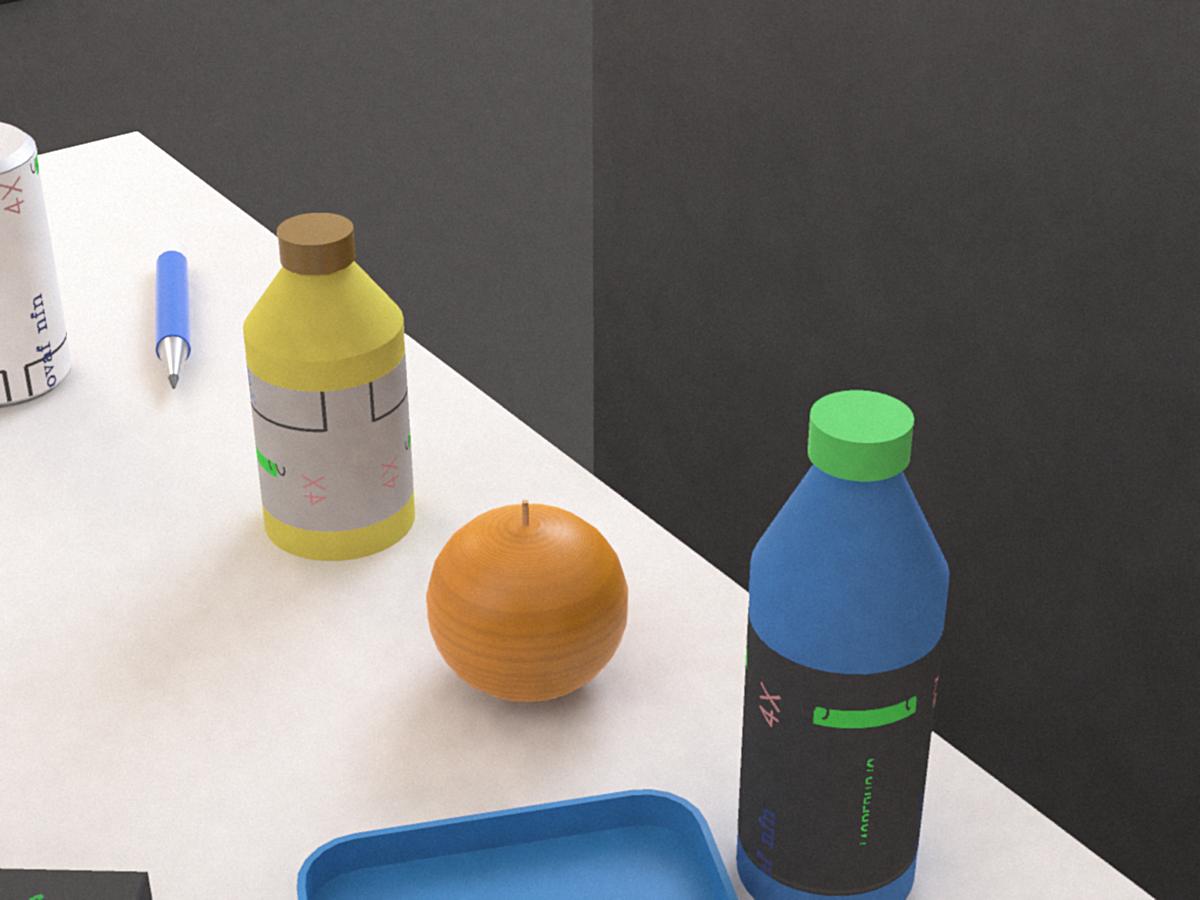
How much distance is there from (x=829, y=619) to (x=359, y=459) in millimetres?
279

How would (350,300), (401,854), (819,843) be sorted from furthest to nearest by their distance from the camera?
1. (350,300)
2. (401,854)
3. (819,843)

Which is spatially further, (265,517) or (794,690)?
(265,517)

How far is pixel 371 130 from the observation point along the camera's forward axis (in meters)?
2.79

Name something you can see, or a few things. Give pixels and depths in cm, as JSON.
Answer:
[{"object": "marker", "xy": [172, 308], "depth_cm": 96.6}]

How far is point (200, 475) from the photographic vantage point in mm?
865

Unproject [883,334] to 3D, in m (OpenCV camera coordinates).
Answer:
(0.181, -0.074, 1.231)

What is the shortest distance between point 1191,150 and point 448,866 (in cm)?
56.7

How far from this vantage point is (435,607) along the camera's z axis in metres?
0.71

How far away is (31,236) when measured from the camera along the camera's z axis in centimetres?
88.4

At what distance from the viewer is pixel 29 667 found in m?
0.75

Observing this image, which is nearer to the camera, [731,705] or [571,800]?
[571,800]

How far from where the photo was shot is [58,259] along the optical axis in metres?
1.05

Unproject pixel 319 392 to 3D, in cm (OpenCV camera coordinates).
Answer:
(-11.1, -2.3, 76.5)

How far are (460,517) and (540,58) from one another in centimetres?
229.5

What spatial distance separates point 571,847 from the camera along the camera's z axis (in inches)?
25.89

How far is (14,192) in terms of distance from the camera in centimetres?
86.8

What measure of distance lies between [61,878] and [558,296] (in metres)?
1.78
